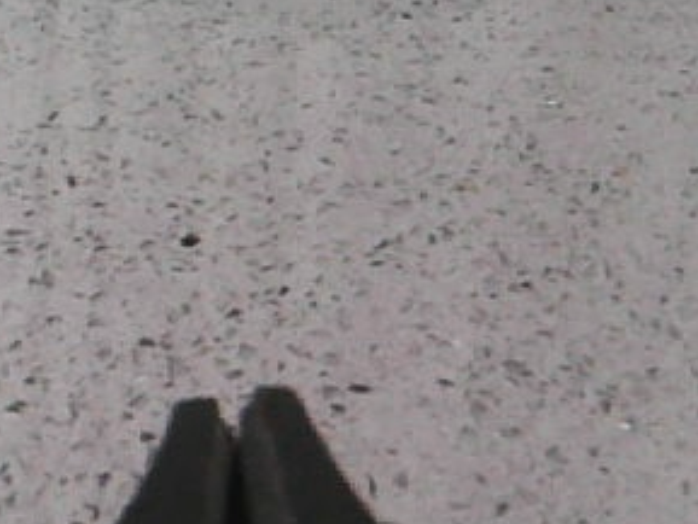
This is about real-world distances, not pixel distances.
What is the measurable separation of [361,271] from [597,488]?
53mm

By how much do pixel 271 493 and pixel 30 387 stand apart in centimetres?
9.4

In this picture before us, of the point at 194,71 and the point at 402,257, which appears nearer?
the point at 402,257

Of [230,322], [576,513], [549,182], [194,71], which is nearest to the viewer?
[576,513]

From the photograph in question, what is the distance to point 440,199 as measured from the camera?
0.217m

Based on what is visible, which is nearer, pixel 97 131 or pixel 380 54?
pixel 97 131

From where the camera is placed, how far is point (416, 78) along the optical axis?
0.804 ft

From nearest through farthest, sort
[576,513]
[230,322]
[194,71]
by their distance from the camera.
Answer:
[576,513]
[230,322]
[194,71]

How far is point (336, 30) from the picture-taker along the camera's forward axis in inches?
10.14

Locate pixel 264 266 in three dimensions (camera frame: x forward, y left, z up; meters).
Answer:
(0.201, 0.014, -0.001)

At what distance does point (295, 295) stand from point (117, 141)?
0.176 feet

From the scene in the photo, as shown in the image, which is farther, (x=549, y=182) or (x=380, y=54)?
(x=380, y=54)

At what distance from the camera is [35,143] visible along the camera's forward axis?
222mm

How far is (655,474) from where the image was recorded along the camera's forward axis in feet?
0.574

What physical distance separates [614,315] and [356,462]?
5.3 centimetres

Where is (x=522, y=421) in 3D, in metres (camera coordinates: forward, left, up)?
(0.180, -0.025, -0.023)

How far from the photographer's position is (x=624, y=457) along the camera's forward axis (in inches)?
6.96

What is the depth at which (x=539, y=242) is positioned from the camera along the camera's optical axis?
210mm

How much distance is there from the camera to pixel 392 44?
0.255 m

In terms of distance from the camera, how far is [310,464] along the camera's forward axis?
0.099m

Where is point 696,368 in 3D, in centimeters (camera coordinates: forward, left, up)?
(19.1, -5.3, -1.6)

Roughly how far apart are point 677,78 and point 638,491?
108 millimetres
